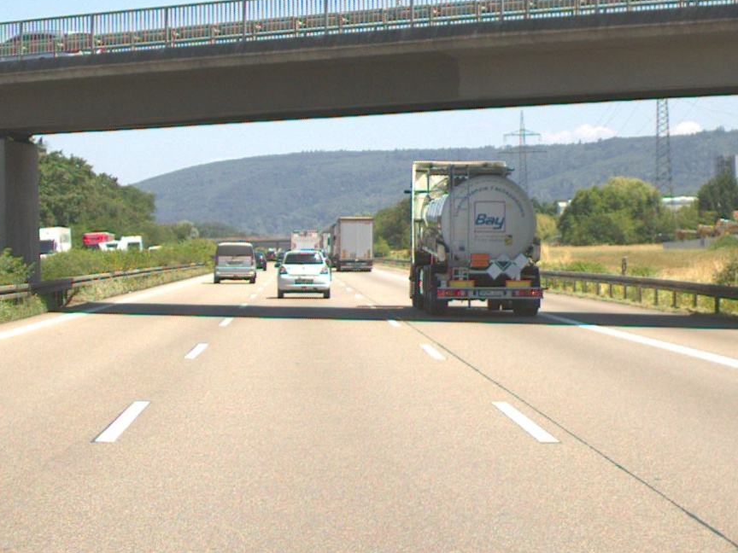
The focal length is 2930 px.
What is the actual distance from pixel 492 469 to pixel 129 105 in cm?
5357

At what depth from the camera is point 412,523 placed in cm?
1626

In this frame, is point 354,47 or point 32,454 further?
point 354,47

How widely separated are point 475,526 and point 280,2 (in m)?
52.2

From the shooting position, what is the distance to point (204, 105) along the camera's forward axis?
7142 centimetres

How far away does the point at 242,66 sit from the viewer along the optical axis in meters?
69.6

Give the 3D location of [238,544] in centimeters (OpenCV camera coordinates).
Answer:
(-67, 137, 1502)

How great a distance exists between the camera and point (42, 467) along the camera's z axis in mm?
20199

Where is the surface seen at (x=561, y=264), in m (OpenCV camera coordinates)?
(4.37, -0.28, 66.63)

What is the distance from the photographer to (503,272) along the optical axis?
6809 cm

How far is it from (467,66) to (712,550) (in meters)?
51.5

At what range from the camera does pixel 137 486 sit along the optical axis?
61.3ft

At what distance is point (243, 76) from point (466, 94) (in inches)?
270

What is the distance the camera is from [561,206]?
6565cm

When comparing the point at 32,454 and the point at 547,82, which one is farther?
the point at 547,82

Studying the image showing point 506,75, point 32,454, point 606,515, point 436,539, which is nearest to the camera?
point 436,539

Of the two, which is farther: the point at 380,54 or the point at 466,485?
the point at 380,54

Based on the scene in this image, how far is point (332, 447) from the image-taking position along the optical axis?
73.2 ft

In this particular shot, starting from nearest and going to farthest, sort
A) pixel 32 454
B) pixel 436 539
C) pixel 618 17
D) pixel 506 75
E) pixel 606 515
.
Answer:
pixel 436 539 < pixel 606 515 < pixel 32 454 < pixel 618 17 < pixel 506 75

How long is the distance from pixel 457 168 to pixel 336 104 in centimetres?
687

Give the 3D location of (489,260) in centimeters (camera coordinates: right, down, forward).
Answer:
(268, -36, 6532)

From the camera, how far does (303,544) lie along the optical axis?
15.1 meters

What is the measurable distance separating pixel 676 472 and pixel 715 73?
1670 inches
